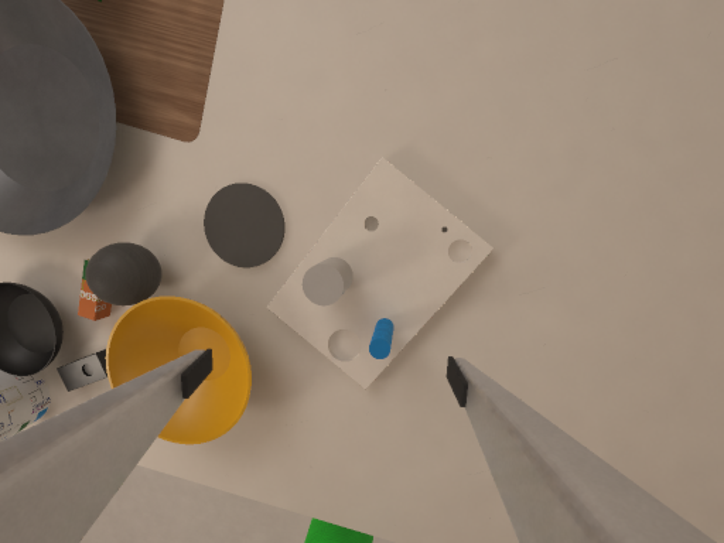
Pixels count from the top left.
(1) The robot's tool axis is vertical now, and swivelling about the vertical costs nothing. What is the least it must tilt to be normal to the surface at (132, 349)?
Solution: 50 degrees
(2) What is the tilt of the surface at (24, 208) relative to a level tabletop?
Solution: 33 degrees
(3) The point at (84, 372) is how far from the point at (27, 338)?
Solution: 3.5 inches
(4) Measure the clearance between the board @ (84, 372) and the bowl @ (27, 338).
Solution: 0.4 inches
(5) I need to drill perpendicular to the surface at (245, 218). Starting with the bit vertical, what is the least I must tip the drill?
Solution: 0 degrees
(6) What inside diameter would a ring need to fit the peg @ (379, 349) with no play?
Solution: 0.7 inches
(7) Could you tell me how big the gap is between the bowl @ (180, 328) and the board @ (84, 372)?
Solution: 2.0 inches
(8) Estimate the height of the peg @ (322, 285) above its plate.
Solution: 2.0 inches
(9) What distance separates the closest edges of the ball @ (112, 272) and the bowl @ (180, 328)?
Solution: 0.3 inches
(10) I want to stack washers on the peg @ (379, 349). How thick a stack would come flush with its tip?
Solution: 2.4 inches
